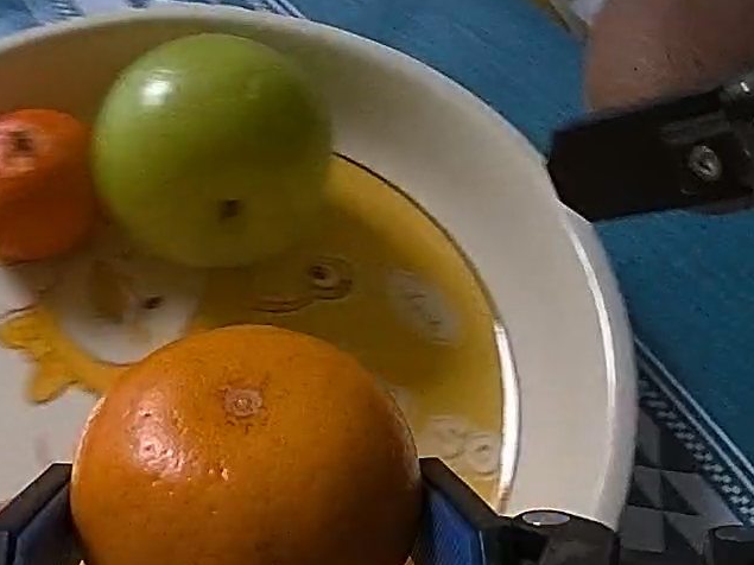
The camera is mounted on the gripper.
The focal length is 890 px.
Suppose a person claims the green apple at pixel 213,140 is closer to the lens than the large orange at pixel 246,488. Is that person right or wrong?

wrong

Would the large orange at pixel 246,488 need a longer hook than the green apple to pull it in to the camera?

no

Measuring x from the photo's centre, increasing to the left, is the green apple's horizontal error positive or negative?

positive

